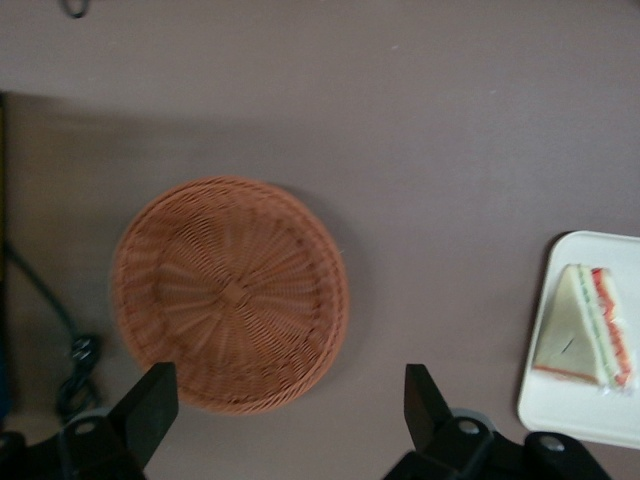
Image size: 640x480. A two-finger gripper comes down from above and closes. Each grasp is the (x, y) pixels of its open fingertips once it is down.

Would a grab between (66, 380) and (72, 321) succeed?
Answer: No

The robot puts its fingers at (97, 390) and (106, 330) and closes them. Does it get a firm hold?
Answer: No

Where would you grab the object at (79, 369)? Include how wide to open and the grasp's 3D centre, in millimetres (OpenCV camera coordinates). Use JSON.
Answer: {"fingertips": [[62, 349], [111, 357]], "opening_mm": 73, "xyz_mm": [-326, 149, 531]}

